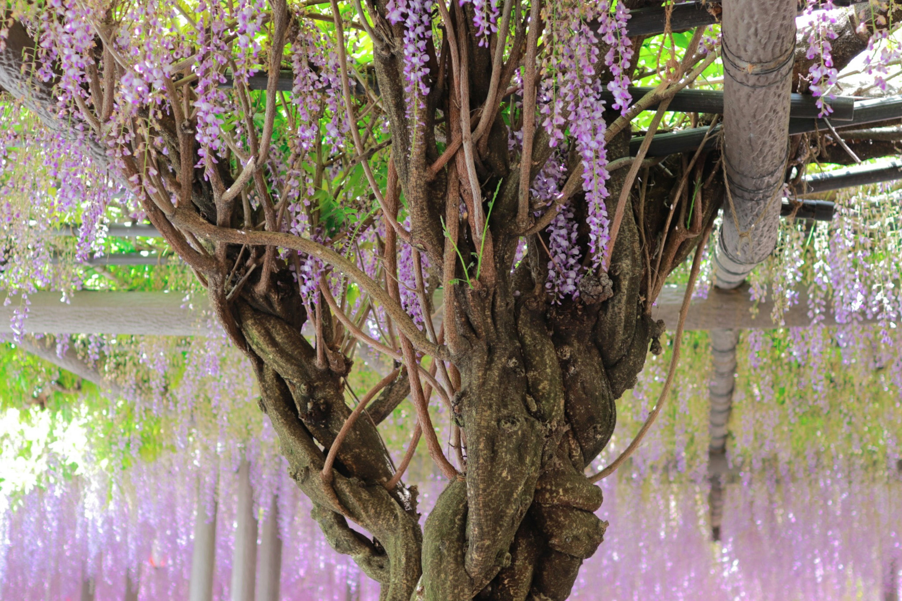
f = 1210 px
How far away from the viewer does the metal pipe seen at (716, 104) sit, in cm?

301 centimetres

Tell me: the thin brown branch seen at (319, 253) or the hanging flower raceme seen at (410, 280), which is nearer the camera?

the thin brown branch

Are the camera and point (768, 75) separated by more than 670 centimetres? Write 1 for yes and 0 for no.

0

From this vantage point, how far off is point (512, 452), in cm?

269 centimetres

What's the depth to point (340, 431), in cm?

303 centimetres

For this image, determine the depth of point (467, 127). Give it in cm.

266 centimetres

